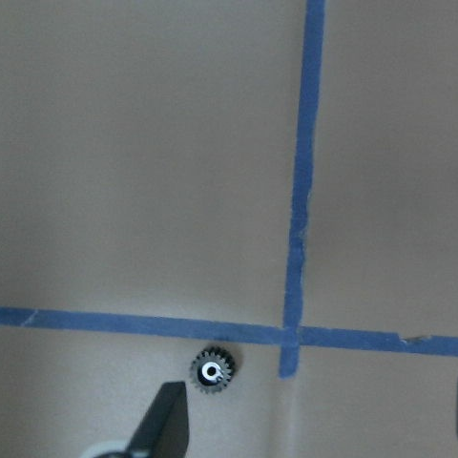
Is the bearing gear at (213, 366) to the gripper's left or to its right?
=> Left for the bearing gear at (213, 366).
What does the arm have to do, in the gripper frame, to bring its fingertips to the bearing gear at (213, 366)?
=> Move 2.0 inches to the left, 0.8 inches down and 2.7 inches forward.
